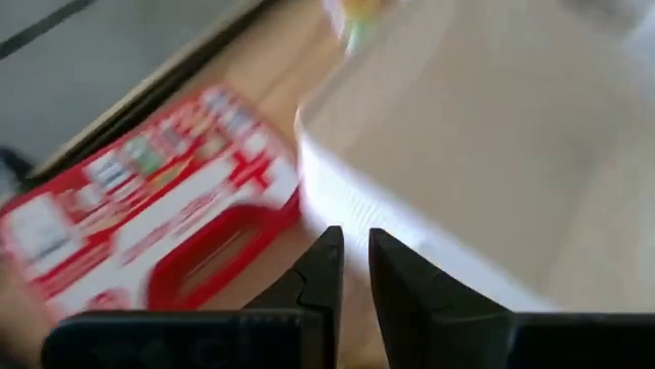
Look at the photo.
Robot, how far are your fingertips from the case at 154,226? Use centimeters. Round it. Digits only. 25
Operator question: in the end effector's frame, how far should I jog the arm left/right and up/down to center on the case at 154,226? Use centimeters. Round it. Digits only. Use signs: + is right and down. -17, 8
